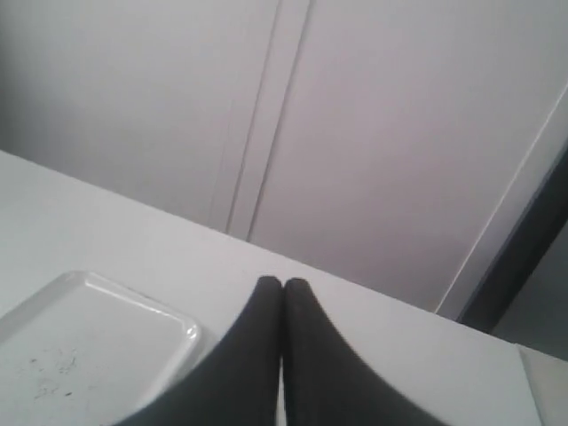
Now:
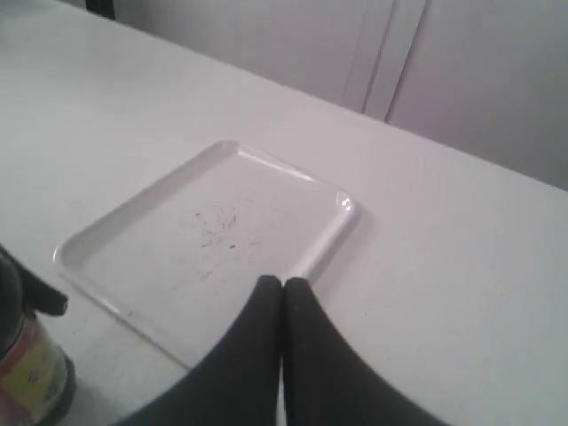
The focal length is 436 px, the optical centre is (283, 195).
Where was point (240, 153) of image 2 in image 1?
[86, 284]
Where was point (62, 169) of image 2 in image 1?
out of view
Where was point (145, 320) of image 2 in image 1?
out of view
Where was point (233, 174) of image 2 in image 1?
[78, 309]
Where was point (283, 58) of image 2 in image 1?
[152, 162]
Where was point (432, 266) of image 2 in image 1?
hidden
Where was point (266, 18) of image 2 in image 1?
[134, 126]
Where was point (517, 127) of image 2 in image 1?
[359, 226]
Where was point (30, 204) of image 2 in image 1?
out of view
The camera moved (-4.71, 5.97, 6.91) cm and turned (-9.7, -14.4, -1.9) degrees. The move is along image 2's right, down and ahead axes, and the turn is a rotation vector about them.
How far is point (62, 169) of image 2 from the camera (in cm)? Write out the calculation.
Same point in image 1: out of view, so can't triangulate
Estimated depth ≈ 47.6 cm
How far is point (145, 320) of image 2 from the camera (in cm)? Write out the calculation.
Same point in image 1: out of view, so can't triangulate
Estimated depth ≈ 35.4 cm
